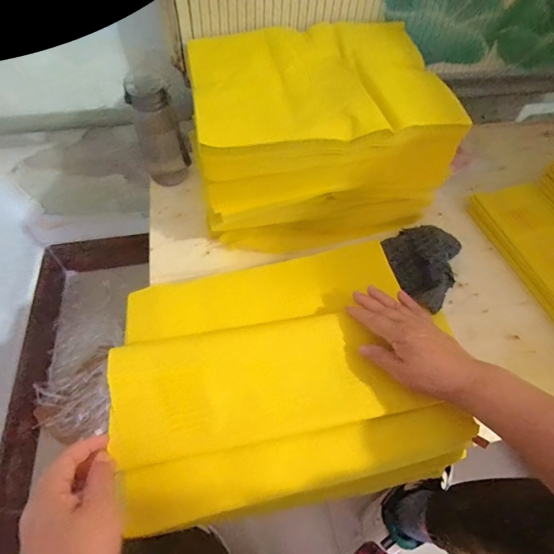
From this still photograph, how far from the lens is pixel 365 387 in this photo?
0.387 meters

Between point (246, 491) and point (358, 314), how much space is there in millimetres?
217

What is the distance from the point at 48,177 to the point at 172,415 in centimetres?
71.1

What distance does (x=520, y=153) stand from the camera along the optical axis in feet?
2.640

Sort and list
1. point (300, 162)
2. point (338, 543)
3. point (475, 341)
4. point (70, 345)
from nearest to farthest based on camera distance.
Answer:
point (300, 162), point (475, 341), point (338, 543), point (70, 345)

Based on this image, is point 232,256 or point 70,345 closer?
point 232,256

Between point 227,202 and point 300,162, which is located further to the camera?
point 227,202

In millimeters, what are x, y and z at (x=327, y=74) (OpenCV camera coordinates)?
(73, -293, 510)

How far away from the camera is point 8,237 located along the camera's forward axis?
2.617 ft

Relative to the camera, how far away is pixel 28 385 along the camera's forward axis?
0.770m

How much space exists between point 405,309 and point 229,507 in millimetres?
272

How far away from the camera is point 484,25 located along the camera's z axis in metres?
0.654

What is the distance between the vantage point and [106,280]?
1.020m

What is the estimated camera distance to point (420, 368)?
35.3 cm

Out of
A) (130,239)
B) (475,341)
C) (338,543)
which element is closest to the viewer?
(475,341)

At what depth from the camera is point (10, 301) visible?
774 millimetres

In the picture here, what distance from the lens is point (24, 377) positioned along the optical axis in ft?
2.512

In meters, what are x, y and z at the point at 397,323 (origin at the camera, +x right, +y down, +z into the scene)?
(0.131, 0.050, 0.384)

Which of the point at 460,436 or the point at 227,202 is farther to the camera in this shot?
the point at 227,202

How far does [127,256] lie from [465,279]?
88.1cm

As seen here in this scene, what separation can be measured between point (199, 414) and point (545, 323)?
49.5cm

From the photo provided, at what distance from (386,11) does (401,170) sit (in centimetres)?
32.2

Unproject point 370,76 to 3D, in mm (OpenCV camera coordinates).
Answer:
(134, -286, 504)
